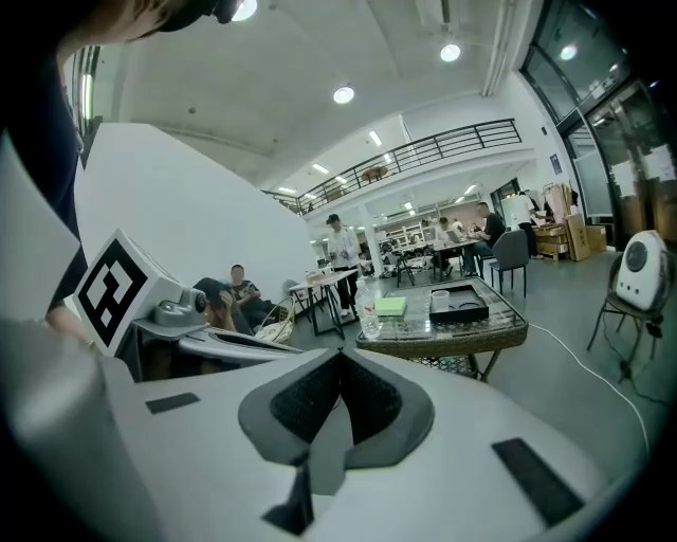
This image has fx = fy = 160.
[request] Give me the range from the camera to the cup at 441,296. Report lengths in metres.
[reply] 0.547 metres
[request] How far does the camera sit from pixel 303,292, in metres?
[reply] 2.881 metres
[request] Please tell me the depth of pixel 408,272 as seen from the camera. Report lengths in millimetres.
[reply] 3250 millimetres
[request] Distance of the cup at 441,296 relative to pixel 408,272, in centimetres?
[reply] 291.5 centimetres
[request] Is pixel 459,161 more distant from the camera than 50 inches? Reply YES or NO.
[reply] YES
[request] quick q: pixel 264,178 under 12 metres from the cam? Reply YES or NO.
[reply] YES
